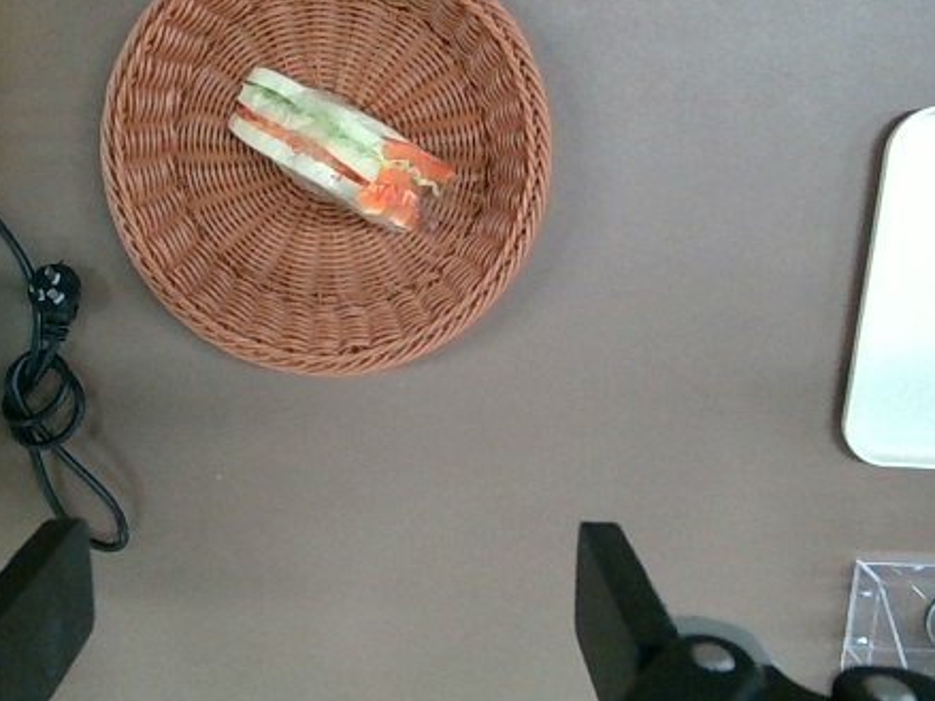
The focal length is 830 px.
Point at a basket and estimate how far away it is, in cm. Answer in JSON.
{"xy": [356, 11], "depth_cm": 56.0}
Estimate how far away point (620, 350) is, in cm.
61.2
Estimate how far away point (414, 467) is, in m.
0.63
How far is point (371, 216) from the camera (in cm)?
47.8
